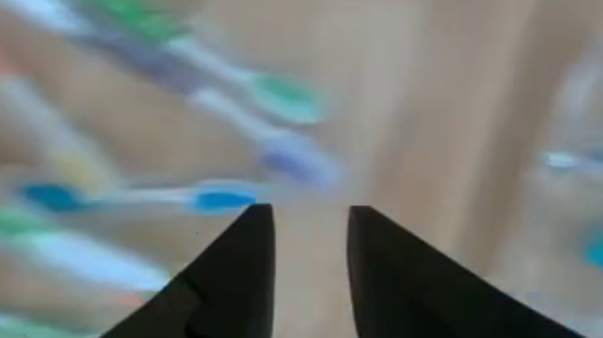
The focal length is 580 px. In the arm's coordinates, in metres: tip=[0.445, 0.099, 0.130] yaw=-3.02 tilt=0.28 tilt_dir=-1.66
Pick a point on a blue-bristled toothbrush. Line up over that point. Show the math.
Blue-bristled toothbrush: at (294, 156)
Where the gripper would land: (259, 145)
Offset right in the image ≈ 0.015 m
Offset up in the image ≈ -0.006 m
Image right, in the arm's axes = (cos(yaw), sin(yaw)) = (cos(-3.02), sin(-3.02)) = (-0.993, -0.121)
Image up, in the arm's axes = (-sin(yaw), cos(yaw)) = (0.121, -0.993)
Move = offset right × image right + offset up × image up = 0.015 × (-0.993, -0.121) + (-0.006) × (0.121, -0.993) = (-0.016, 0.004) m
Goal = tip + move = (0.445, 0.099) + (-0.016, 0.004) = (0.429, 0.103) m
Length of the move = √((-0.016)² + 0.004²) = 0.016 m
Lined up to begin with (within 0.02 m)? 0.016 < 0.02, so yes
